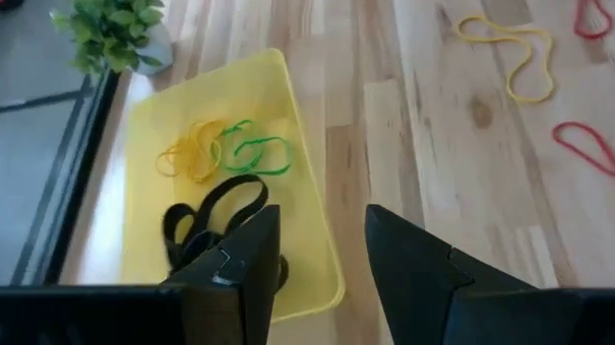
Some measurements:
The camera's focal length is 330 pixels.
**How far off is the yellow bin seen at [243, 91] from the fingertips in each gripper direction? Measure in centimetres. No need to be exact.**
8 cm left; 1 cm up; 29 cm forward

